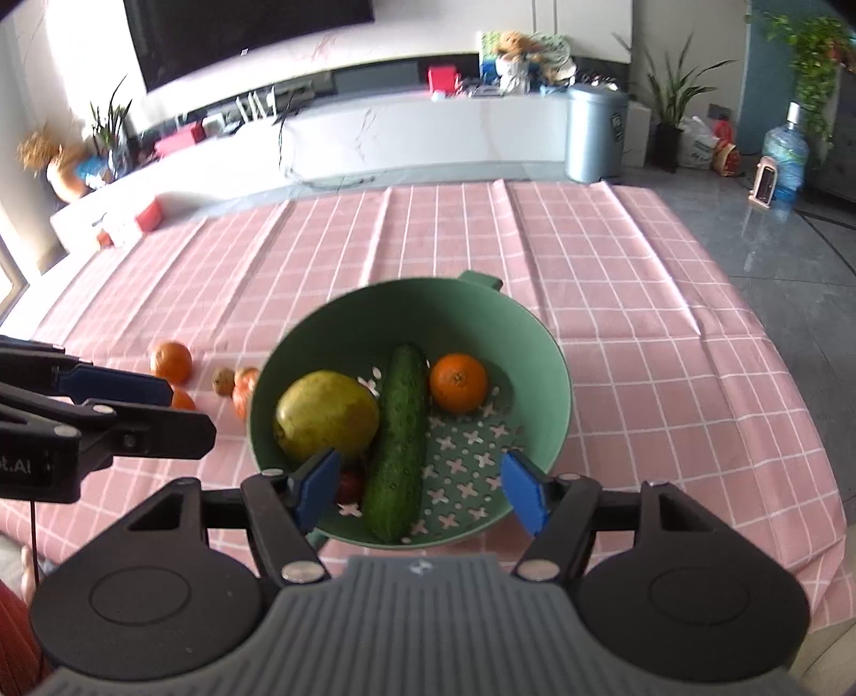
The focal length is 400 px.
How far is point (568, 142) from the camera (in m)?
1.373
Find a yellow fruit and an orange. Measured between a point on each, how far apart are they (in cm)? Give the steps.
Yellow fruit: pixel (325, 409), depth: about 22.4 cm
Orange: pixel (459, 378), depth: about 28.1 cm
Difference in the image plane: about 8.3 cm
Depth difference = 28.1 - 22.4 = 5.7 cm
Straight-line distance = sqrt(difference in the image plane^2 + depth difference^2) = sqrt(8.3^2 + 5.7^2) = 10.1 cm
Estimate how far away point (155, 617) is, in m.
0.038
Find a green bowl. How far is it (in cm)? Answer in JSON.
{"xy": [352, 337], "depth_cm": 30.2}
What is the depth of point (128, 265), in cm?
56.6
